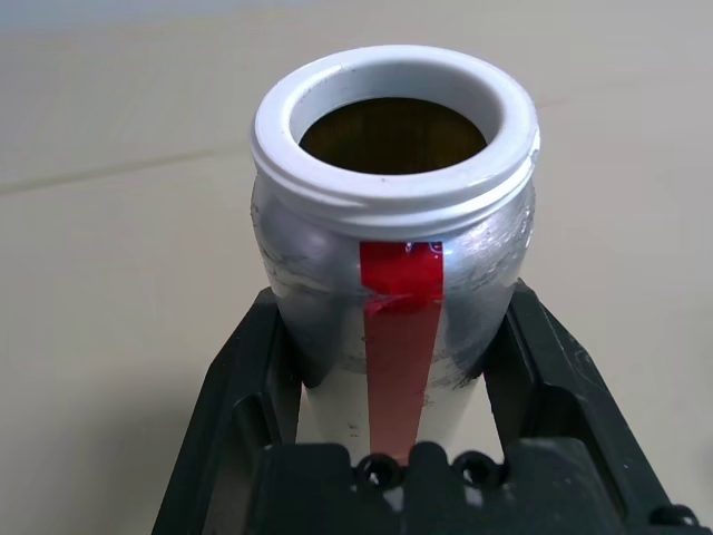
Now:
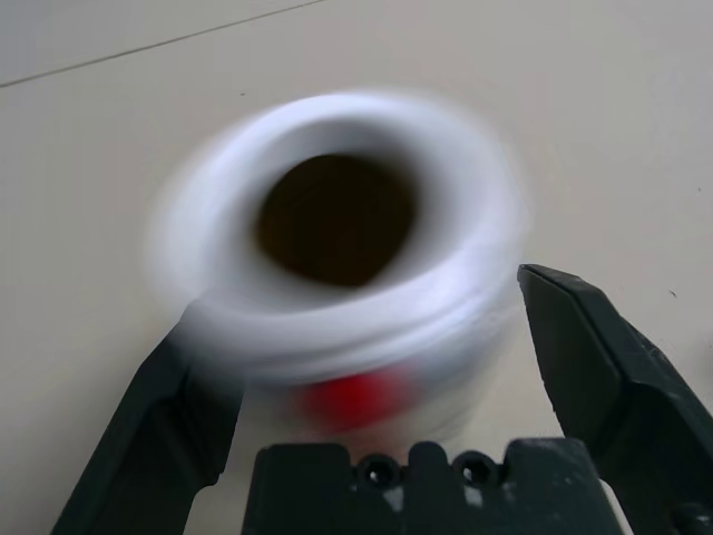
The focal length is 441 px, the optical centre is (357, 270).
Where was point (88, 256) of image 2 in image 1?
[129, 356]
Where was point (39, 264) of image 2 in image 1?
[80, 361]
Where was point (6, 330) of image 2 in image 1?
[47, 426]
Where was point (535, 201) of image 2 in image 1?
hidden
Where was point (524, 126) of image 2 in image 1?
hidden
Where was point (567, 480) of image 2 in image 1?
on the gripper
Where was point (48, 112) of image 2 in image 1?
[87, 218]
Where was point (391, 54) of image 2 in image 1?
hidden
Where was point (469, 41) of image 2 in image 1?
hidden
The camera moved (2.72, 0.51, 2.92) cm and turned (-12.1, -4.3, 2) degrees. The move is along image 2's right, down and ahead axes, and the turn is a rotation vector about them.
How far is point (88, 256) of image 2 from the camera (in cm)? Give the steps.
Same point in image 1: (129, 356)
Lens distortion: small
With the camera's turn undone = (129, 356) rotated by (12.1, 4.3, -2) degrees = (175, 267)
Disparity in x = 175 − 88 = 87 px
Pixels from centre = 175 − 357 = -182 px
Depth = (focal length × move right − pixels from centre × move ahead) ÷ disparity = (441 × 2.72 − (-182) × 2.92) ÷ 87 = (1199.52 − (-531.44)) ÷ 87 = 1730.96 ÷ 87 = 19.9 cm
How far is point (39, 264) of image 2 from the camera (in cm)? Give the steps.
Same point in image 1: (80, 361)
Lens distortion: small
With the camera's turn undone = (80, 361) rotated by (12.1, 4.3, -2) degrees = (131, 273)
Disparity in x = 131 − 39 = 92 px
Pixels from centre = 131 − 357 = -226 px
Depth = (focal length × move right − pixels from centre × move ahead) ÷ disparity = (441 × 2.72 − (-226) × 2.92) ÷ 92 = (1199.52 − (-659.92)) ÷ 92 = 1859.44 ÷ 92 = 20.2 cm
